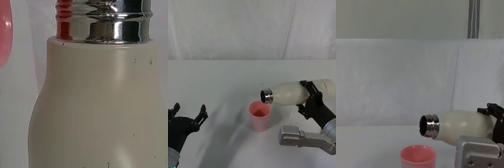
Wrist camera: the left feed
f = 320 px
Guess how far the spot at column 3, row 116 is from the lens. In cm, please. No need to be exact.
37 centimeters
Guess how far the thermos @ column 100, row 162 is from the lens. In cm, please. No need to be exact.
13 centimeters
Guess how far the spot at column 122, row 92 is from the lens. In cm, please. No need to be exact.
13 centimeters
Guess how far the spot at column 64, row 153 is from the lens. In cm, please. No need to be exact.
13 centimeters
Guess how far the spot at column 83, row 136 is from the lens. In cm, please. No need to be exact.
13 centimeters
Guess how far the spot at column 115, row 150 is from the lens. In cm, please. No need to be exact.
13 centimeters
